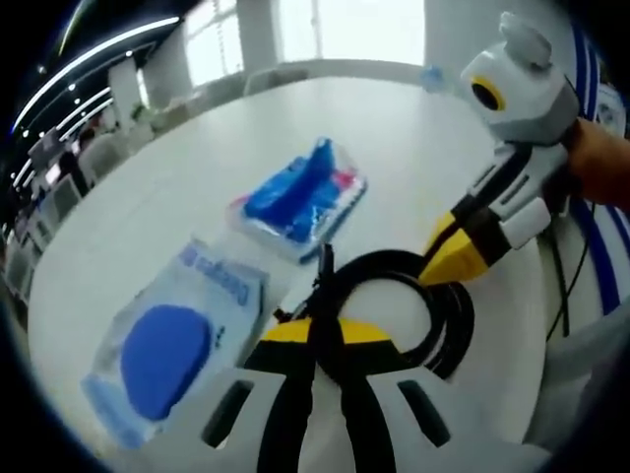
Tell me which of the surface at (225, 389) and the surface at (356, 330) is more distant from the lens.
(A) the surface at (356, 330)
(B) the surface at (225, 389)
(A)
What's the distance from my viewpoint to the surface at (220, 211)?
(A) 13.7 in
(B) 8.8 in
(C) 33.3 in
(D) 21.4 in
(B)
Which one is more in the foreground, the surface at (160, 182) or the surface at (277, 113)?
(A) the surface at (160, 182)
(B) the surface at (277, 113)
(A)
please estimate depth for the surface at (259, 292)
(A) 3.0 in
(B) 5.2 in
(B)
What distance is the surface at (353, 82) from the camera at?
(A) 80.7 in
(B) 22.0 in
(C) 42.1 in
(C)
